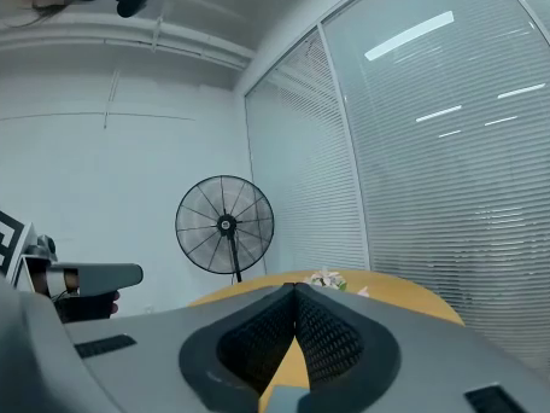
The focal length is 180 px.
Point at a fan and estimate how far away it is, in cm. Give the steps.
Location: (223, 224)
Opposite edges: (181, 203), (268, 246)
Size in the image = sqrt((268 - 181)**2 + (246 - 203)**2) = 97 px
True size ~ 77.1 cm
Distance = focal length * true size / size in the image = 180 * 77.1 / 97 = 143.1 cm
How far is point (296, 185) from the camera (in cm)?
133.3
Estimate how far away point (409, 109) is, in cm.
74.2
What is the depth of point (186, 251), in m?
1.189
